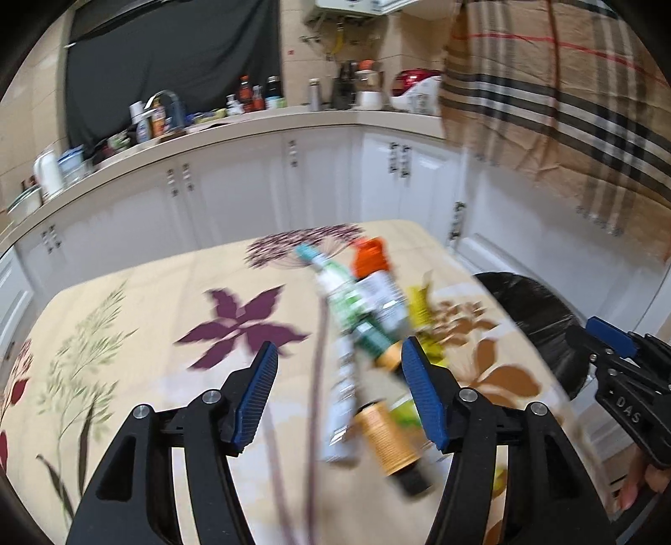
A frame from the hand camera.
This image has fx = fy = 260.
Q: How far does the orange-capped white bottle @ (x=373, y=268) lie from the point of view of this shot? No need to be exact.
A: Roughly 27 cm.
Q: What's the spatial distance between the black cap @ (x=410, y=481) and the white-and-green flattened tube @ (x=344, y=295)? No need to be exact.
A: Roughly 17 cm.
Q: Say which is more distant from the camera: the white-and-green flattened tube @ (x=344, y=295) or point (x=196, y=186).
A: Point (x=196, y=186).
Q: Any idea how far the orange-capped white bottle @ (x=373, y=268) is from point (x=417, y=319)? No need to be exact.
A: Roughly 8 cm.
Q: Compare the depth of point (x=220, y=83) and the black cap @ (x=410, y=481). Which is farther?
A: Point (x=220, y=83).
